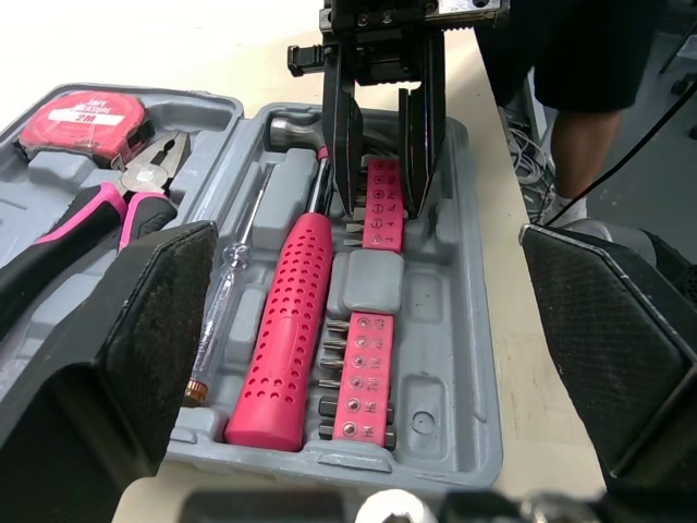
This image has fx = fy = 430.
distance from camera to the pink-handled driver @ 289,317?
a) 5.4 centimetres
b) 7.7 centimetres
c) 16.0 centimetres
d) 11.1 centimetres
c
Compute the norm of the vector from the pink-handled driver @ 289,317 to the surface at 23,349.
a) 19.7 centimetres
b) 10.4 centimetres
b
Please report the distance between the lens and the surface at 178,169.
a) 12.5 centimetres
b) 21.9 centimetres
b
Can you tell me which is farther away, the surface at 395,283 or the surface at 182,231?
a) the surface at 182,231
b) the surface at 395,283
b
How far away from the viewer does the surface at 362,271 sit?
a) 28.4 centimetres
b) 17.0 centimetres
b
Which is nearer in depth, the surface at 642,311 or the surface at 23,349?
a) the surface at 642,311
b) the surface at 23,349
a
Please tell me the depth of the surface at 245,122 as seen from the camera.
a) 44.2 centimetres
b) 13.1 centimetres
c) 24.1 centimetres
d) 7.2 centimetres
c
